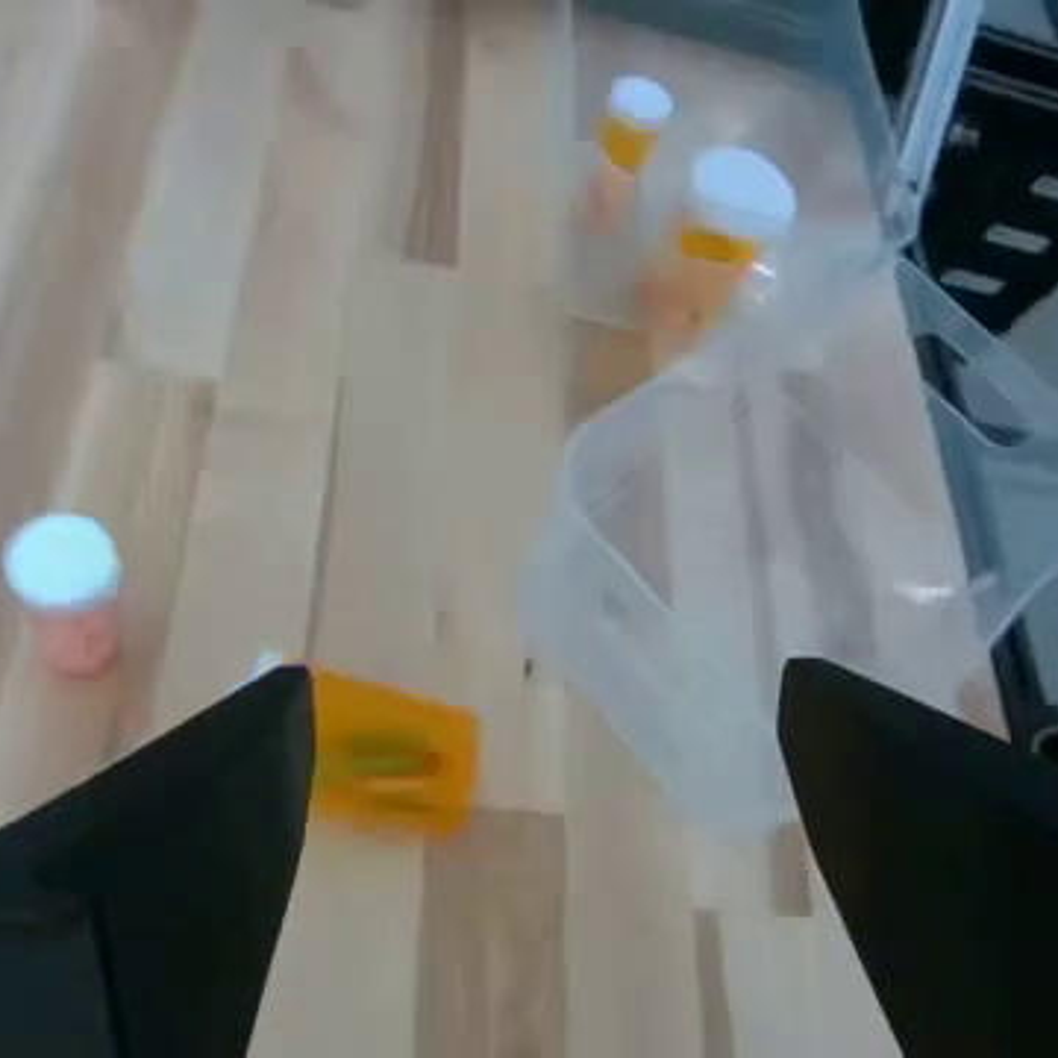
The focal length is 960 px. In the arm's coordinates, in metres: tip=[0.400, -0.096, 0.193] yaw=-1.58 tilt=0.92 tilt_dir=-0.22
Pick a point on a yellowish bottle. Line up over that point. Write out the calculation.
Yellowish bottle: pixel (730, 224)
Where the gripper would land: (310, 949)
Gap right in the image ≈ 0.133 m
Gap up in the image ≈ 0.255 m
Image right, in the arm's axes = (cos(yaw), sin(yaw)) = (cos(-1.58), sin(-1.58)) = (-0.009, -1.000)
Image up, in the arm's axes = (-sin(yaw), cos(yaw)) = (1.000, -0.009)
Move = gap right × image right + gap up × image up = 0.133 × (-0.009, -1.000) + 0.255 × (1.000, -0.009) = (0.254, -0.135) m
Goal = tip + move = (0.400, -0.096) + (0.254, -0.135) = (0.654, -0.231) m
Length of the move = √(0.254² + (-0.135)²) = 0.288 m
Lined up to begin with (within 0.02 m)? 0.288 ≥ 0.02, so no
